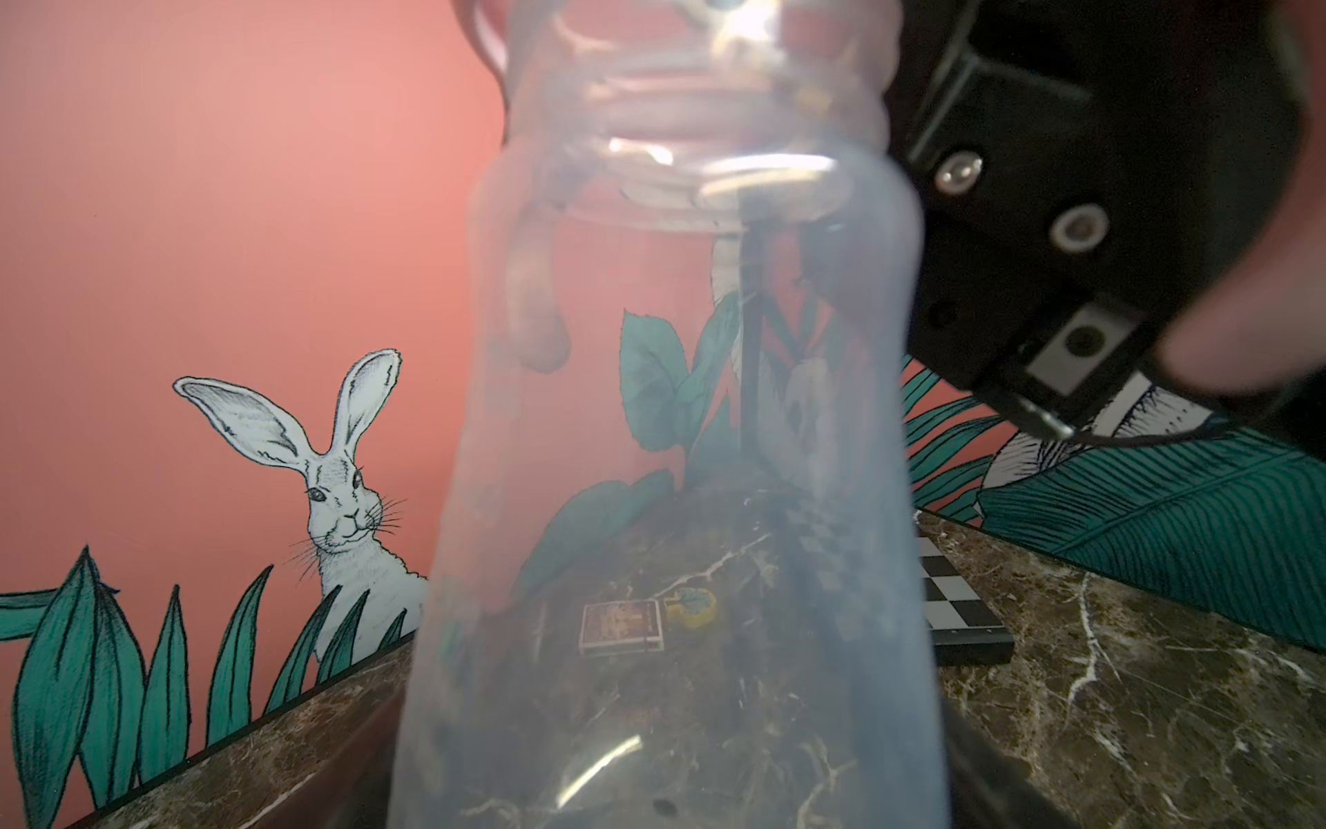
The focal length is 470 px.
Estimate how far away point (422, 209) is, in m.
0.47
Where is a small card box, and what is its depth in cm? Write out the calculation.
Pixel: (619, 629)
Opposite edges: (580, 630), (661, 623)
Size in pixels = √((661 - 580)² + (630 - 623)²) = 81 px
Actual size ≈ 1.5 cm
Depth = focal length × actual size / size in pixels = 470 × 1.5 / 81 = 8.7 cm
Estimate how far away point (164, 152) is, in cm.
34.2
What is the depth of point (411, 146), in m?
0.45
